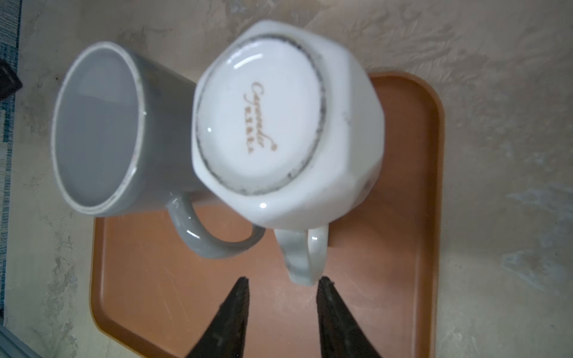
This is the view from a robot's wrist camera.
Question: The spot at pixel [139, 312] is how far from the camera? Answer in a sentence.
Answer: The depth of the spot at pixel [139, 312] is 0.246 m.

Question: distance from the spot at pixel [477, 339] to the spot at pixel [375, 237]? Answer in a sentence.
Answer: Measured in 3D, the distance from the spot at pixel [477, 339] to the spot at pixel [375, 237] is 0.080 m.

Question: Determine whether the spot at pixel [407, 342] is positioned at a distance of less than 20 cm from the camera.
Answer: yes

